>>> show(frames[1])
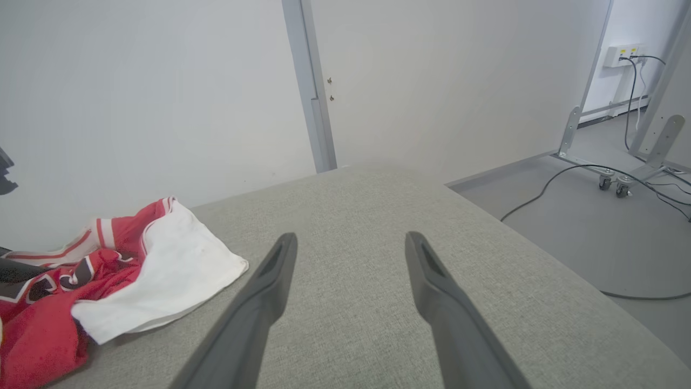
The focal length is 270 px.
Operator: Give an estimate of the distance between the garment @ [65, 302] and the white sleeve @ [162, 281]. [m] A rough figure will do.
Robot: 0.07 meters
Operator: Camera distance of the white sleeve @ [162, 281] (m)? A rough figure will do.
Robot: 0.24 meters
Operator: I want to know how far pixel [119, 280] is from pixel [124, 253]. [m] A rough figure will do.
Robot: 0.04 meters
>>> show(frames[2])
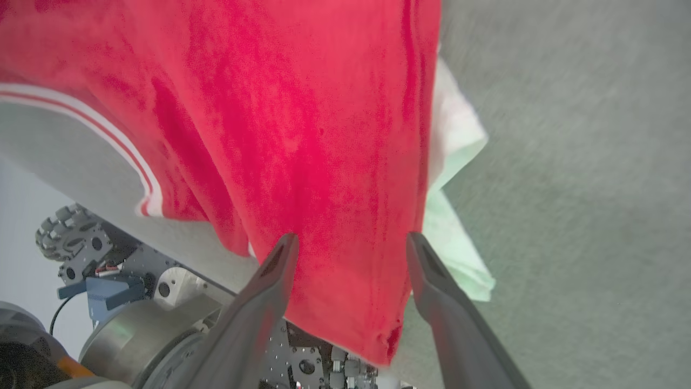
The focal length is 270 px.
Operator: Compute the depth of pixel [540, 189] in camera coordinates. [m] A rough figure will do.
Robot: 0.14 meters
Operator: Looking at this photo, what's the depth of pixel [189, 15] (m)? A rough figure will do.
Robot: 0.14 meters
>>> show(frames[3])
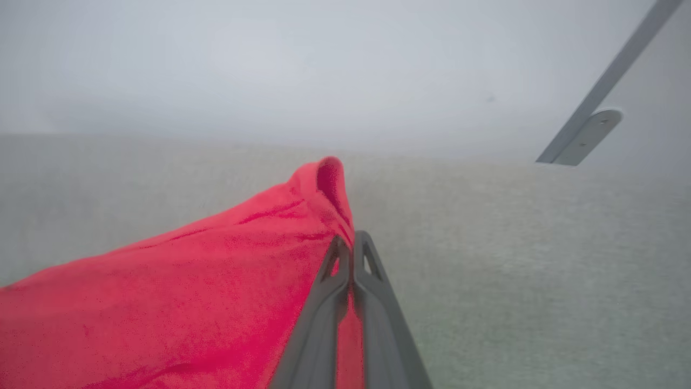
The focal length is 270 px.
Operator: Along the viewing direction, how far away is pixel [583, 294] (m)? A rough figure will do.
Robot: 0.20 meters
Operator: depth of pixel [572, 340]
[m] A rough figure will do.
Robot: 0.18 meters
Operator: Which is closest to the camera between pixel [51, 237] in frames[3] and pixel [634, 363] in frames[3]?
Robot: pixel [634, 363] in frames[3]
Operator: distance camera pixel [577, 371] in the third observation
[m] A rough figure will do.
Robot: 0.17 meters
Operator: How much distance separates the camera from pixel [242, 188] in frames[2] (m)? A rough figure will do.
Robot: 0.15 meters
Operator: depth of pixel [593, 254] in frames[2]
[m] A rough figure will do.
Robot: 0.14 meters
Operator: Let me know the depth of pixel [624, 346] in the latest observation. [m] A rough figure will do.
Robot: 0.18 meters
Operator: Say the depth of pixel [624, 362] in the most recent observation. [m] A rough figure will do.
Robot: 0.17 meters
